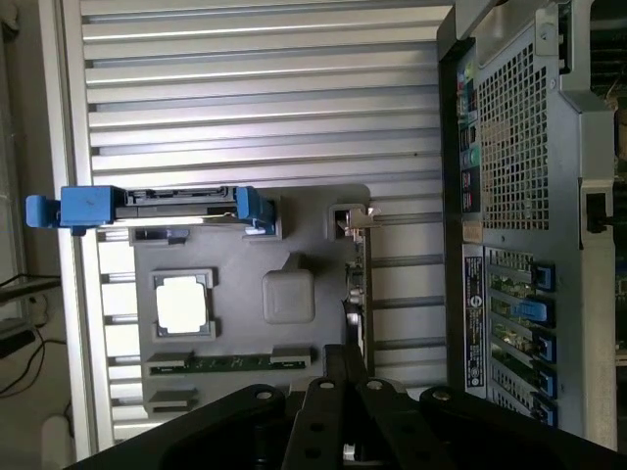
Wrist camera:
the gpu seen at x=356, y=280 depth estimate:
28 cm.
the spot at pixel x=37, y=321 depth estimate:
121 cm.
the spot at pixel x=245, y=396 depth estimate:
10 cm.
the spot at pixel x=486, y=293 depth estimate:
34 cm.
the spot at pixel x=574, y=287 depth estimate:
20 cm.
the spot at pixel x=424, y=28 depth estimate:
35 cm.
